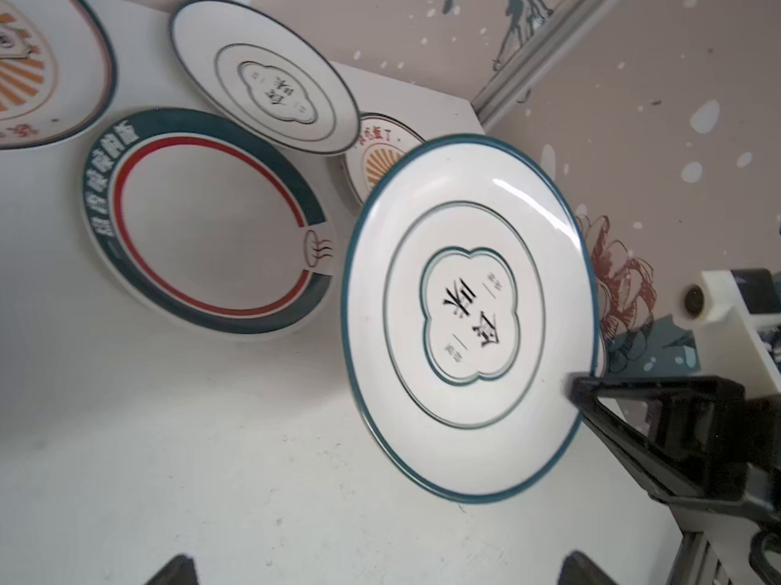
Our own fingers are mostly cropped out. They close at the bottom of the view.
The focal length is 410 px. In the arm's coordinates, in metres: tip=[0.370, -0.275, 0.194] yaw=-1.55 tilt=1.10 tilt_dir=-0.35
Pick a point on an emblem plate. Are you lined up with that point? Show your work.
Emblem plate: pixel (469, 317)
Going straight down, the gripper lands at: (183, 584)
Gap right in the image ≈ 0.088 m
Gap up in the image ≈ 0.116 m
Image right, in the arm's axes = (cos(yaw), sin(yaw)) = (cos(-1.55), sin(-1.55)) = (0.021, -1.000)
Image up, in the arm's axes = (-sin(yaw), cos(yaw)) = (1.000, 0.021)
Move = gap right · image right + gap up · image up = 0.088 · (0.021, -1.000) + 0.116 · (1.000, 0.021) = (0.118, -0.086) m
New position = tip + move = (0.370, -0.275) + (0.118, -0.086) = (0.488, -0.361) m
Length of the move = √(0.118² + (-0.086)²) = 0.146 m
Lined up (within 0.02 m)? 0.146 ≥ 0.02, so no
